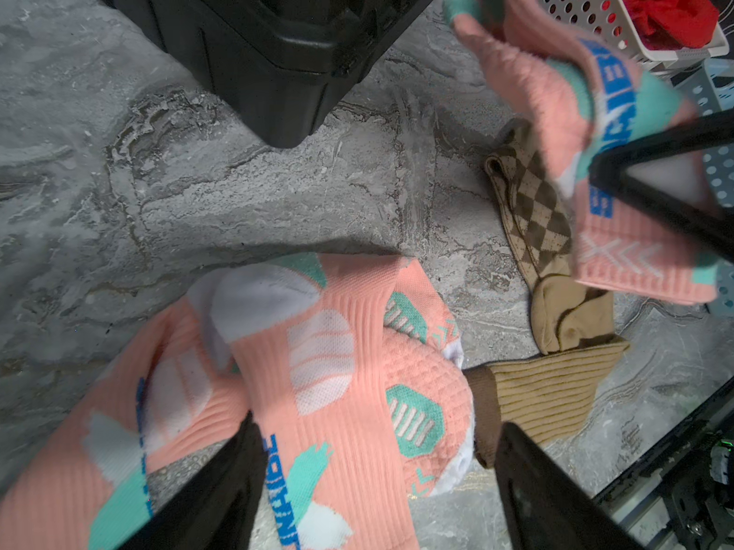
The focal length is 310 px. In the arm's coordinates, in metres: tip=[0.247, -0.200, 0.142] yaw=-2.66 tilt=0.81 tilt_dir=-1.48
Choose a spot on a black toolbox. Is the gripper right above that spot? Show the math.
Black toolbox: at (281, 55)
Spot straight below the gripper: (315, 398)
Offset right in the picture ~ -0.039 m
Offset up in the picture ~ 0.146 m
Picture right, in the arm's axes = (cos(yaw), sin(yaw)) = (cos(-2.66), sin(-2.66)) = (-0.886, -0.463)
Picture up, in the arm's axes = (-sin(yaw), cos(yaw)) = (0.463, -0.886)
Move = offset right * picture right + offset up * picture up = -0.039 * (-0.886, -0.463) + 0.146 * (0.463, -0.886) = (0.102, -0.111) m
New position = tip + move = (0.247, -0.200) + (0.102, -0.111) = (0.349, -0.311) m
Distance to move = sqrt(0.102**2 + (-0.111)**2) = 0.151 m
Lined up (within 0.02 m)? 0.151 >= 0.02, so no
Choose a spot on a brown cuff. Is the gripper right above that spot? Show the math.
Brown cuff: at (480, 378)
Spot straight below the gripper: (315, 398)
Offset right in the picture ~ 0.136 m
Offset up in the picture ~ 0.007 m
Picture right, in the arm's axes = (cos(yaw), sin(yaw)) = (cos(-2.66), sin(-2.66)) = (-0.886, -0.463)
Picture up, in the arm's axes = (-sin(yaw), cos(yaw)) = (0.463, -0.886)
Move = offset right * picture right + offset up * picture up = 0.136 * (-0.886, -0.463) + 0.007 * (0.463, -0.886) = (-0.117, -0.069) m
New position = tip + move = (0.247, -0.200) + (-0.117, -0.069) = (0.130, -0.269) m
Distance to move = sqrt((-0.117)**2 + (-0.069)**2) = 0.136 m
Lined up (within 0.02 m)? 0.136 >= 0.02, so no
